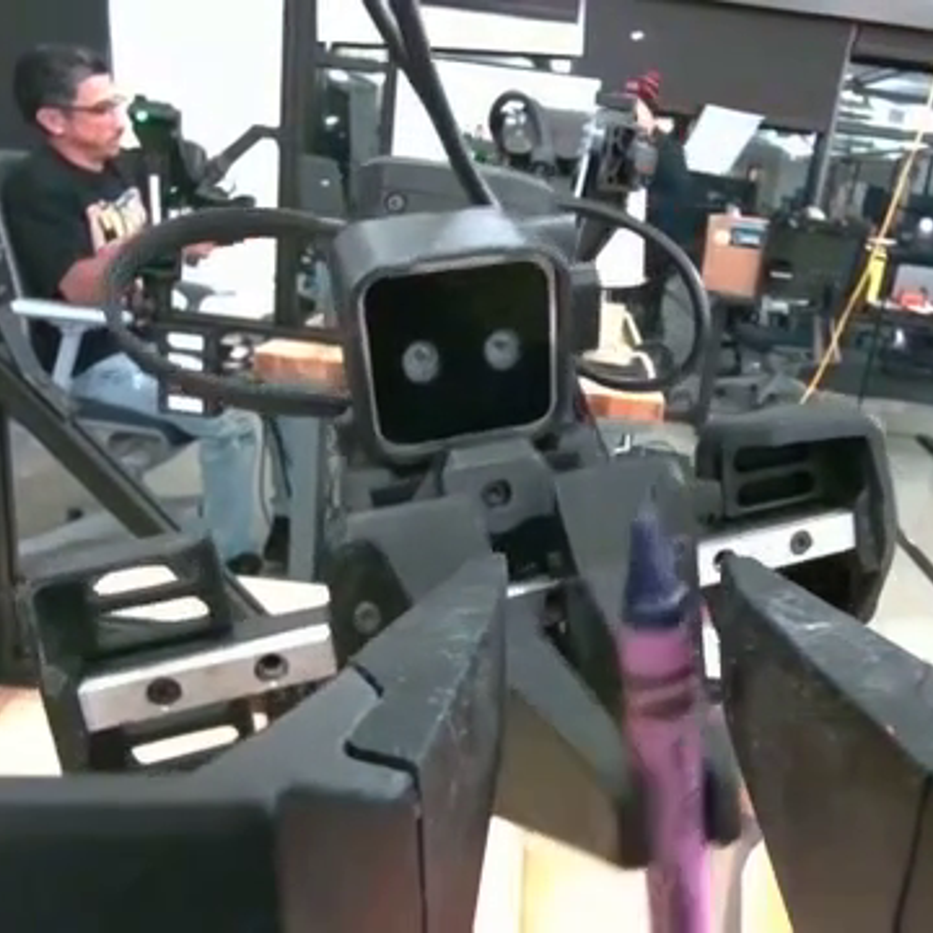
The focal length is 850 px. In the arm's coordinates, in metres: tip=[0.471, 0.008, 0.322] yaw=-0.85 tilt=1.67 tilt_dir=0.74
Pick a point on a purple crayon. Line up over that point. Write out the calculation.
Purple crayon: pixel (662, 607)
Spot straight below the gripper: (622, 665)
Error right in the picture ≈ 0.004 m
Error up in the picture ≈ 0.003 m
Picture right, in the arm's axes = (cos(yaw), sin(yaw)) = (cos(-0.85), sin(-0.85)) = (0.660, -0.751)
Picture up, in the arm's axes = (-sin(yaw), cos(yaw)) = (0.751, 0.660)
Move = error right × picture right + error up × picture up = 0.004 × (0.660, -0.751) + 0.003 × (0.751, 0.660) = (0.005, -0.001) m
Goal = tip + move = (0.471, 0.008) + (0.005, -0.001) = (0.476, 0.007) m
Distance to move = √(0.005² + (-0.001)²) = 0.005 m
Lined up already (within 0.02 m)? 0.005 < 0.02, so yes
